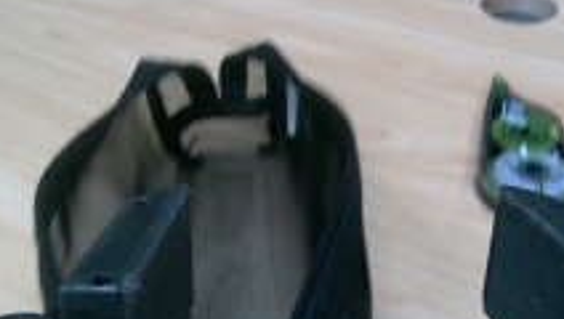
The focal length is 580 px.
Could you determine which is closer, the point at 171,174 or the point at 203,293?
the point at 203,293

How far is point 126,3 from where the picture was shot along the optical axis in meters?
0.443

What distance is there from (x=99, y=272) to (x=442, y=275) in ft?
0.617

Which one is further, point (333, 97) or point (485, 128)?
point (333, 97)

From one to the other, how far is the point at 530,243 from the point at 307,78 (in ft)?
0.890

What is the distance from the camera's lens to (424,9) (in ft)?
1.327

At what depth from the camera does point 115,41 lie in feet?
1.314

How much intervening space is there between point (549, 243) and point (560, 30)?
0.334 m

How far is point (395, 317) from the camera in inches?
8.69

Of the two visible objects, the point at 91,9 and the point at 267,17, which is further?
the point at 91,9

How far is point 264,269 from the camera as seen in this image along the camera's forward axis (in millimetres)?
240

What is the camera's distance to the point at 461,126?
306 mm

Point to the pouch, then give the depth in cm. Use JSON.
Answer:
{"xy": [232, 285], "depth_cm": 23.5}

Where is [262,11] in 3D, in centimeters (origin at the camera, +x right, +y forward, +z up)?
(-1.4, 41.8, 10.4)

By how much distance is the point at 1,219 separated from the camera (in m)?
0.278

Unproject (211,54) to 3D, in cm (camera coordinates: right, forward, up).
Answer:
(-4.5, 37.8, 6.7)

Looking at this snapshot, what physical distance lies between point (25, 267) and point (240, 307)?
102 millimetres

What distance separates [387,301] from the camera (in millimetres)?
227
